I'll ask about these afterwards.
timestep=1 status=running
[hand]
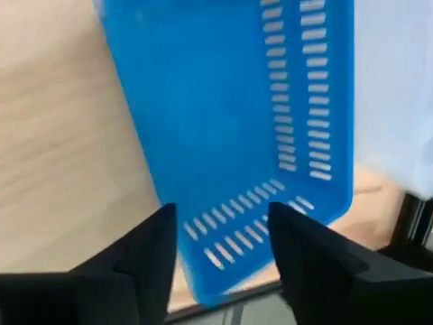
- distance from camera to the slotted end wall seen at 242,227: 17.8 centimetres.
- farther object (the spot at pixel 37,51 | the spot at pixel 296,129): The spot at pixel 296,129.
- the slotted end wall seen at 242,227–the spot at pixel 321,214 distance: 4.7 centimetres.
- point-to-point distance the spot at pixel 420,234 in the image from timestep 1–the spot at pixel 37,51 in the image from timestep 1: 55.5 centimetres.
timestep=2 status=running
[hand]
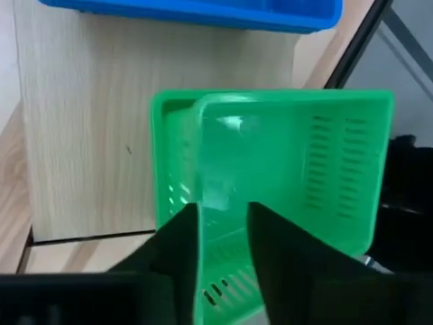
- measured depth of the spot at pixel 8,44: 19.8 centimetres.
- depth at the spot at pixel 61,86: 18.0 centimetres.
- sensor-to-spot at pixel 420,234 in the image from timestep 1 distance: 47.5 centimetres.
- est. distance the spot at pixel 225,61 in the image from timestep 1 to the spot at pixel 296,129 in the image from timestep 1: 6.3 centimetres.
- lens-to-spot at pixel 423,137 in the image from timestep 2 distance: 161.9 centimetres.
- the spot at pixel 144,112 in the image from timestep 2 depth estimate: 20.6 centimetres.
